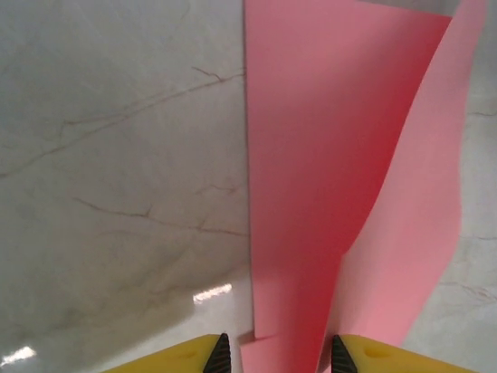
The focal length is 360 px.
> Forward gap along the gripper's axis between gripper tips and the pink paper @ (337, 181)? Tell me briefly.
About 43 mm.
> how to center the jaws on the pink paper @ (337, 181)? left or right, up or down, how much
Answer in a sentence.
Move 19 mm right and 32 mm up.
